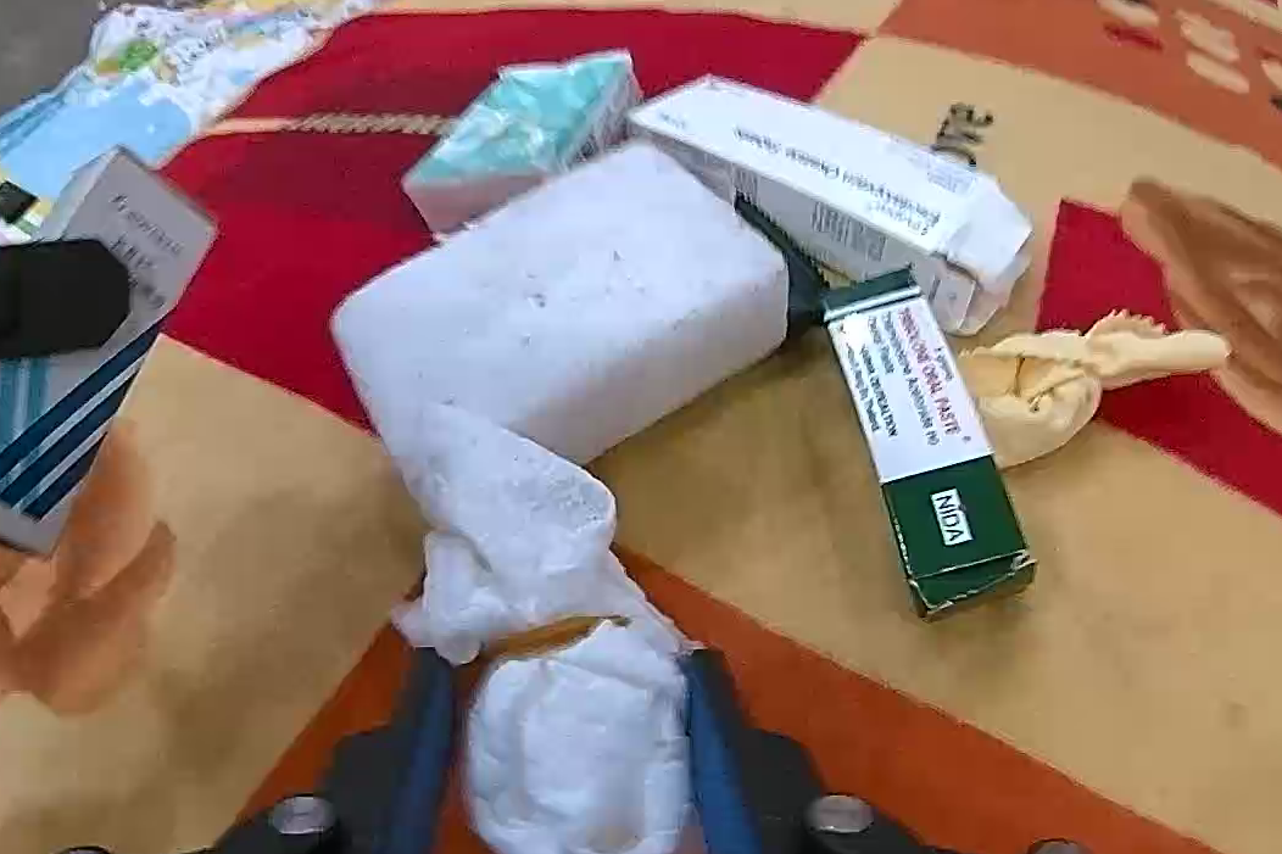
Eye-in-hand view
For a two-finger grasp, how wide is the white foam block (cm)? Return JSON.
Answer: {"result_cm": 8.4}
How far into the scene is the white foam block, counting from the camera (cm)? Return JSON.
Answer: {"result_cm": 14.3}
